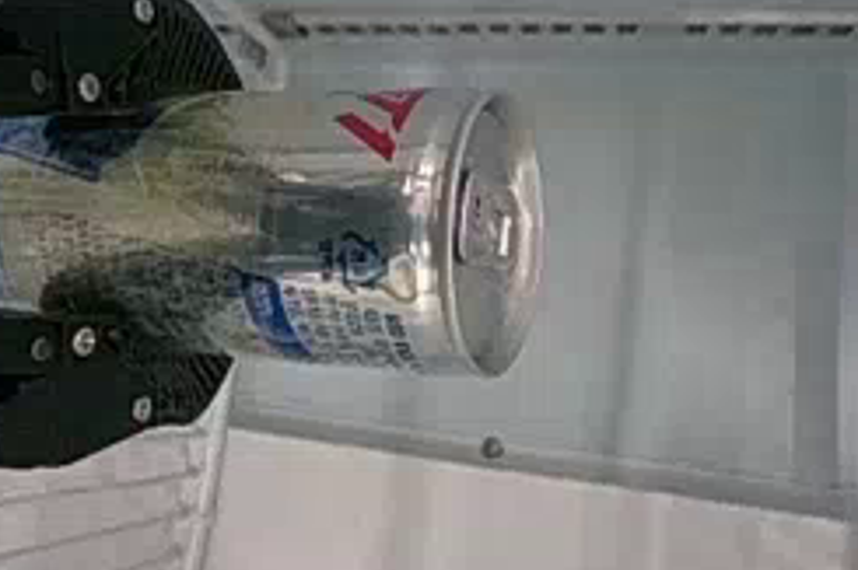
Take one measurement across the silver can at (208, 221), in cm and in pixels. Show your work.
Actual span ≈ 5.0 cm
Edge pixels: (199, 342), (218, 91)
Apparent span = √((218 − 199)² + (342 − 91)²) = 252 px
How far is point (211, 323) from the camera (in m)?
0.141
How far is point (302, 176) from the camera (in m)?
0.133
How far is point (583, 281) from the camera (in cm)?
34.3
